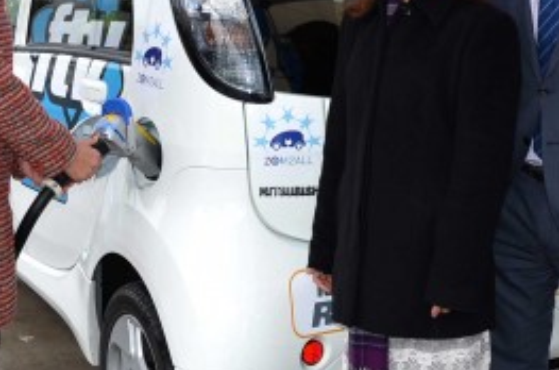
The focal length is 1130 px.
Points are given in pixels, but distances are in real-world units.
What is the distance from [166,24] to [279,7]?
0.31 m

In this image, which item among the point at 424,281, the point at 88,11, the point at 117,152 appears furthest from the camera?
the point at 88,11

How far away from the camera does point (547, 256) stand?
288 centimetres

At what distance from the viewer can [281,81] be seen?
2.90 metres

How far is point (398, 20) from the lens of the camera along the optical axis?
8.44 ft

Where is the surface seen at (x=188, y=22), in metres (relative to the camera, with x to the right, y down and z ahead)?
(-0.24, -0.43, 2.97)

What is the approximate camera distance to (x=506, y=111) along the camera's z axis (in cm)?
251

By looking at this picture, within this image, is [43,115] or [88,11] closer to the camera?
[43,115]

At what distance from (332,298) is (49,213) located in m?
1.41

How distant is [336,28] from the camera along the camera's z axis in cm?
301

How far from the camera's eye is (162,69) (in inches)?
120

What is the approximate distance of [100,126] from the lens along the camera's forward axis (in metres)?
3.10

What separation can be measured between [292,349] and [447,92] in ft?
2.71

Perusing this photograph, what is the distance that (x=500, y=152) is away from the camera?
2506 mm

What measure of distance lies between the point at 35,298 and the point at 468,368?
3.12m

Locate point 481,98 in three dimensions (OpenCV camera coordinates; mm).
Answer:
(438, -188, 2473)

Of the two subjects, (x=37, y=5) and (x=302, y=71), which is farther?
(x=37, y=5)

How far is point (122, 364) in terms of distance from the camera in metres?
3.43

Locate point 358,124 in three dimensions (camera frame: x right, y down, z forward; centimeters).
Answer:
(18, -14, 259)

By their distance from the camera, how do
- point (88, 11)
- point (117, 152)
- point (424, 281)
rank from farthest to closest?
point (88, 11)
point (117, 152)
point (424, 281)

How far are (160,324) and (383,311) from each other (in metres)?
0.77

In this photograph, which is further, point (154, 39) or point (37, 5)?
point (37, 5)

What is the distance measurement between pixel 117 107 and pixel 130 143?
0.23 metres
